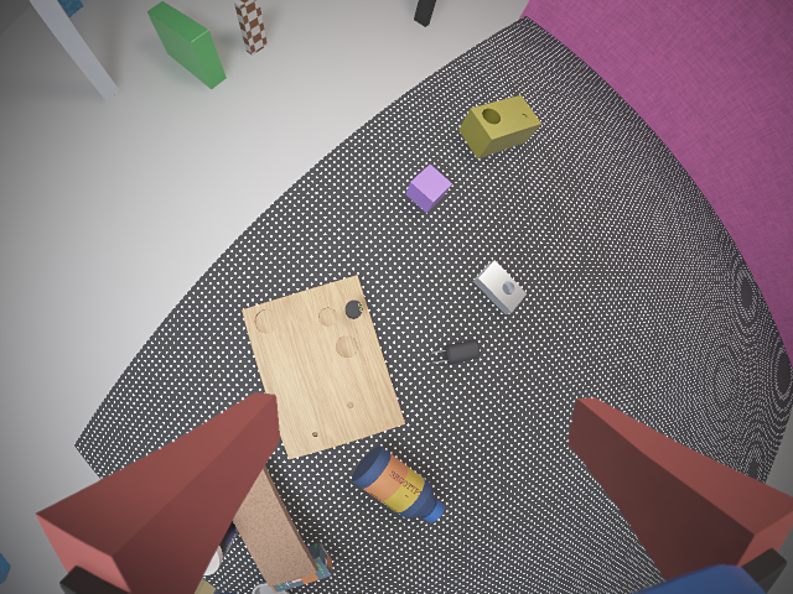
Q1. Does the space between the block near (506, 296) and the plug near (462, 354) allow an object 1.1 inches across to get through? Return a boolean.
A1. True

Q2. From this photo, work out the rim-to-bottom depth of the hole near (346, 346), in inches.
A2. 0.3 inches.

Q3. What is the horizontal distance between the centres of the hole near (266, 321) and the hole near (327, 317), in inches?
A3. 3.1 inches.

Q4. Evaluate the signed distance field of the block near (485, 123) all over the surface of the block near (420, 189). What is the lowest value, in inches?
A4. 3.4 inches.

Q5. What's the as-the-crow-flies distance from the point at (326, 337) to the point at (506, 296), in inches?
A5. 9.4 inches.

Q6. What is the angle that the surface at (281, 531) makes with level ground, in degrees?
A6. 11°.

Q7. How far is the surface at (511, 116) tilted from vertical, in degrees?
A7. 90°.

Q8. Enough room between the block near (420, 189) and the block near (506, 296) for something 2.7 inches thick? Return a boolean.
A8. True

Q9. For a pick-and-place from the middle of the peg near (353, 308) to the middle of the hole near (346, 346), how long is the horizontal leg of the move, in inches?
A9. 1.8 inches.

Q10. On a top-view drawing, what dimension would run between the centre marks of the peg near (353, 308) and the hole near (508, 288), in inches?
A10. 8.1 inches.

